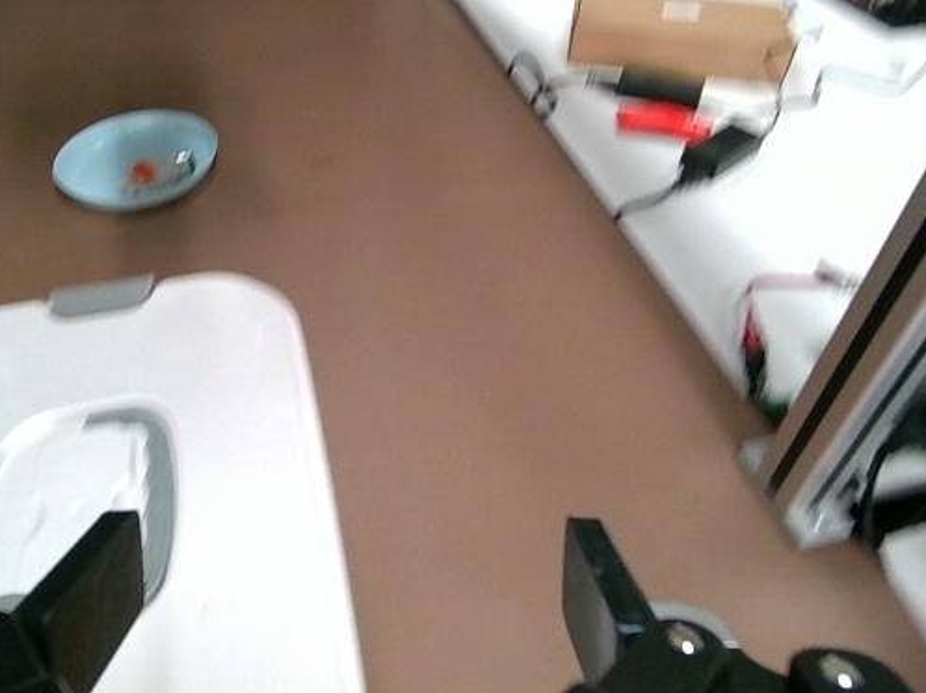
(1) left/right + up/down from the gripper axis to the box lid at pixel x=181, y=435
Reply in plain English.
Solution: Go 4.2 inches to the left and 2.1 inches down.
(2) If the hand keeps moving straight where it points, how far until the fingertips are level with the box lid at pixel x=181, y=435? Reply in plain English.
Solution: Around 8.4 inches forward.
